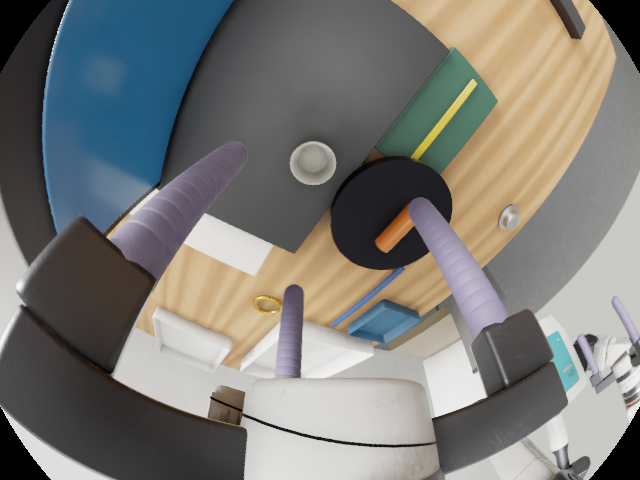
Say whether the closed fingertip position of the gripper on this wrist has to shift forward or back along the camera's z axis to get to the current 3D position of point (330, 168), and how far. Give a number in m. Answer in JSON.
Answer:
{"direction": "forward", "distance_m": 0.086}

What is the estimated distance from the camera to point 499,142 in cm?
22.7

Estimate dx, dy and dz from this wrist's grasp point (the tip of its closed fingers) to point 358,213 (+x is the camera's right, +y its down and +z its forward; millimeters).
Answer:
(50, -22, 129)

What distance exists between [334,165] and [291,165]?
45 mm

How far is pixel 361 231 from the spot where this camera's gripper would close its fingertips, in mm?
156

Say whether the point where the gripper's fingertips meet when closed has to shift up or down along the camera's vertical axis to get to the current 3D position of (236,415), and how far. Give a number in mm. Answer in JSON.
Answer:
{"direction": "down", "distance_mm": 60}

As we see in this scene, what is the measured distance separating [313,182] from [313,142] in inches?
1.76

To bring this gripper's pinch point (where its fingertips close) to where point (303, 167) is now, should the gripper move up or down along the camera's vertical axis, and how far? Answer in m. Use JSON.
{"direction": "up", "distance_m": 0.072}

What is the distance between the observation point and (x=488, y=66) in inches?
6.34

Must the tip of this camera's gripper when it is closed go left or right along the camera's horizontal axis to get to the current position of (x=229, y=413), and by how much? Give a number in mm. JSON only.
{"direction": "left", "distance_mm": 23}

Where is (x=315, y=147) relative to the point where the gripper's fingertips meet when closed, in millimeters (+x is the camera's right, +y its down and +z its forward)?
(-3, -91, 85)

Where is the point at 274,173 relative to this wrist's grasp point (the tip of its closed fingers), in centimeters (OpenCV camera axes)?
(-5.4, -6.9, 11.1)

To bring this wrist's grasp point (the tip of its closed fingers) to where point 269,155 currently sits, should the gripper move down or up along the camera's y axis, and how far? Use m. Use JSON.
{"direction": "up", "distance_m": 0.088}

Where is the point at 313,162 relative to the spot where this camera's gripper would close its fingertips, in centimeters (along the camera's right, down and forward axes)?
(-0.6, -7.7, 9.6)

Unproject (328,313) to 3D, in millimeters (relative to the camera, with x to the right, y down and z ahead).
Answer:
(19, 162, 461)

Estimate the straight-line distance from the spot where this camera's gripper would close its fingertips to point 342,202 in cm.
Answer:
12.7

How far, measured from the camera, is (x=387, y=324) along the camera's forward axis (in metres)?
0.497

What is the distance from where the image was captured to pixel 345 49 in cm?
16.3

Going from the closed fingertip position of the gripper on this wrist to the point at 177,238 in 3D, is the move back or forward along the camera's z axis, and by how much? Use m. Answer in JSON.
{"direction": "back", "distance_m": 0.091}

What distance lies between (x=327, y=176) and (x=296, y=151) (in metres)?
0.043
